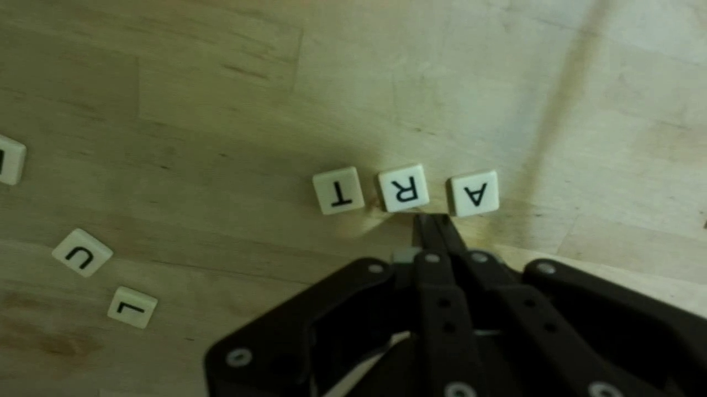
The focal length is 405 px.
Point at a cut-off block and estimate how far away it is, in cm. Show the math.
Position in the image: (10, 160)
Endpoints: (13, 139), (13, 185)
Apparent size = 185 - 139 = 46 px
True size ≈ 1.9 cm
Distance from the camera = focal length × true size / apparent size = 405 × 1.9 / 46 = 16.7 cm
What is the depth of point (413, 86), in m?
0.155
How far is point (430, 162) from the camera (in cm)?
17.0
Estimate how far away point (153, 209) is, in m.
0.176
